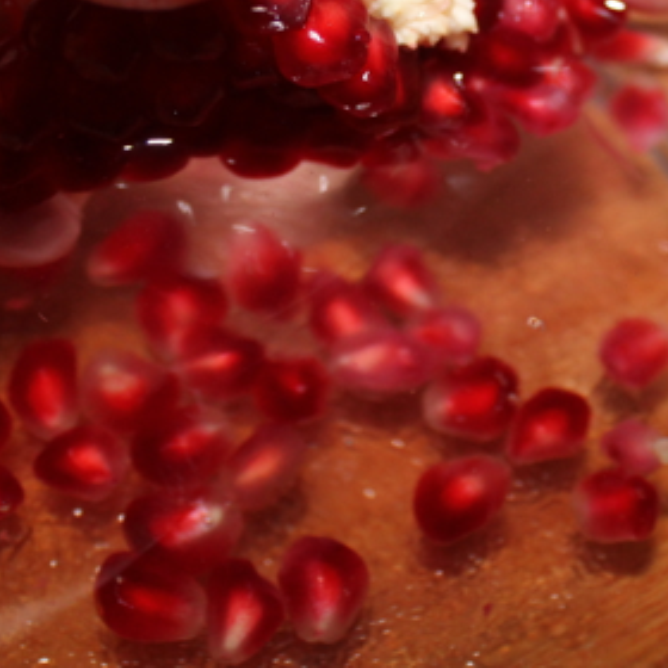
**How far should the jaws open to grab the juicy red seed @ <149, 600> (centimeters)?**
0.7 cm.

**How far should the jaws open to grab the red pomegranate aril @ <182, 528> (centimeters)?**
0.7 cm.

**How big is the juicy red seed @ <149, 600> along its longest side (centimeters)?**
1.0 cm.

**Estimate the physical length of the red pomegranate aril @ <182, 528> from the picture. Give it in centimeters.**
1.1 cm.

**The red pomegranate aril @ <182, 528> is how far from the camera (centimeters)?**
14.5 cm.

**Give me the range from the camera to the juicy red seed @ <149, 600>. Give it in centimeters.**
14.1 cm.

